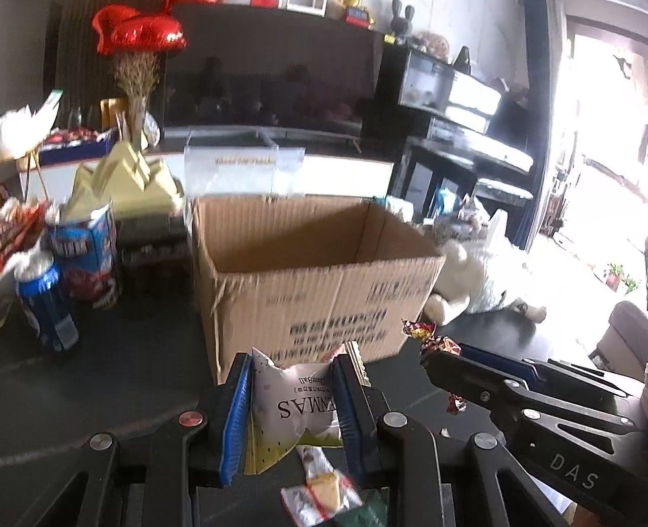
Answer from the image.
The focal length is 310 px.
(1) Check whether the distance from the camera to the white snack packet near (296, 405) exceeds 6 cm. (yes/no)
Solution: yes
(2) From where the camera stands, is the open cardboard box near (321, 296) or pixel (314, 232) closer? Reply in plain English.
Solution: The open cardboard box near (321, 296) is nearer.
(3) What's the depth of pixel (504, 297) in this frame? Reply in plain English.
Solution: That's 49.1 cm.
